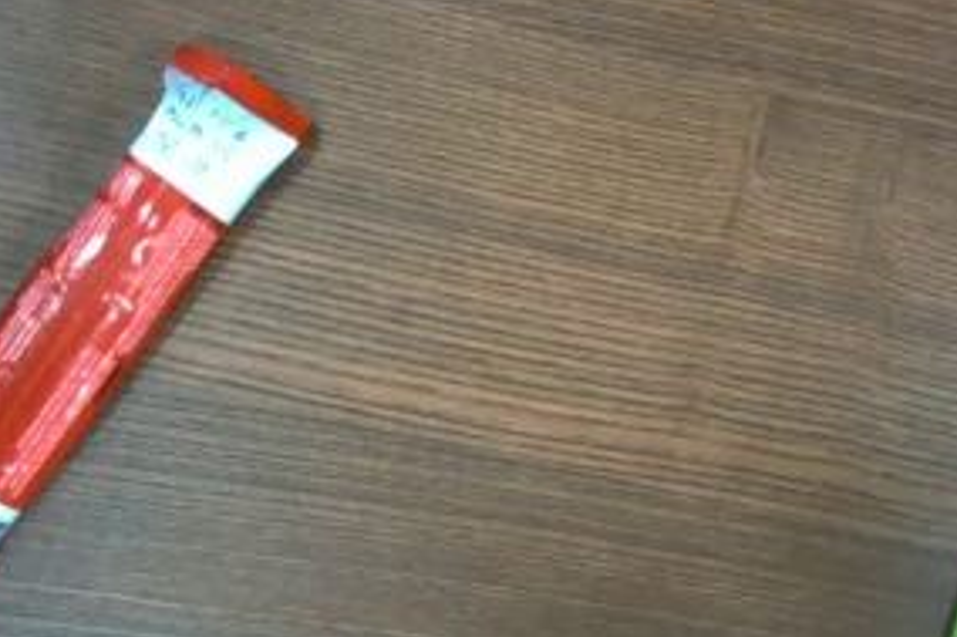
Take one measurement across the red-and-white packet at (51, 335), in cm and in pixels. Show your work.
Real size ≈ 3.0 cm
Edge pixels: (7, 303), (116, 382)
Size in the image = √((116 - 7)² + (382 - 303)²) = 135 px
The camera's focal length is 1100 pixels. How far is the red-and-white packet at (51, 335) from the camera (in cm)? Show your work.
Distance = focal length × real size / size in the image = 1100 × 3.0 / 135 = 24.4 cm
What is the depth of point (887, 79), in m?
0.274
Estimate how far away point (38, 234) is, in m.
0.255
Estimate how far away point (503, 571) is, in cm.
27.6
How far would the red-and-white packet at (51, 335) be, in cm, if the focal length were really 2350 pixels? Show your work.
Distance = focal length × real size / size in the image = 2350 × 3.0 / 135 = 52.2 cm
